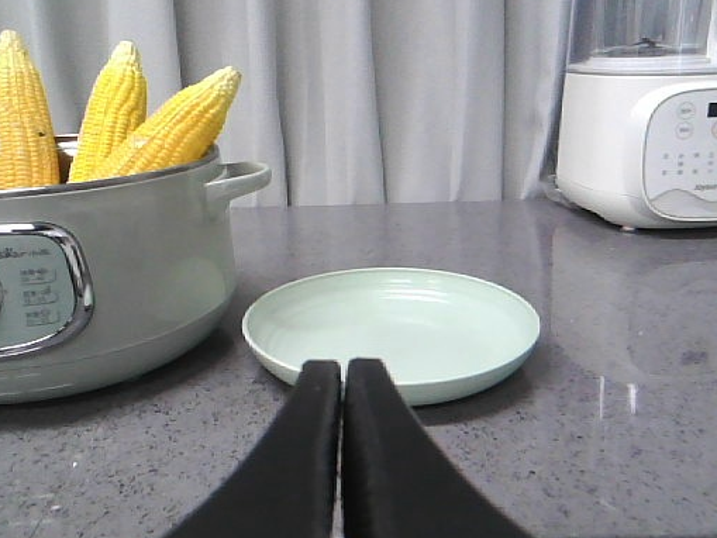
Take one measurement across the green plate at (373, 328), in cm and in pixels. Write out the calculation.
Physical size ≈ 19.2 cm
Edges: (248, 308), (529, 355)
Apparent size = √((529 - 248)² + (355 - 308)²) = 285 px
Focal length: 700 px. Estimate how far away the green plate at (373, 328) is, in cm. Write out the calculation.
Depth = focal length · physical size / apparent size = 700 · 19.2 / 285 = 47.2 cm
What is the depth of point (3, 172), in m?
0.515
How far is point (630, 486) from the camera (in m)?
0.337
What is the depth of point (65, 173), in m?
0.558
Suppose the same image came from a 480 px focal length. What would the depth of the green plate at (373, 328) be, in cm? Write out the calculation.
Depth = focal length · physical size / apparent size = 480 · 19.2 / 285 = 32.3 cm
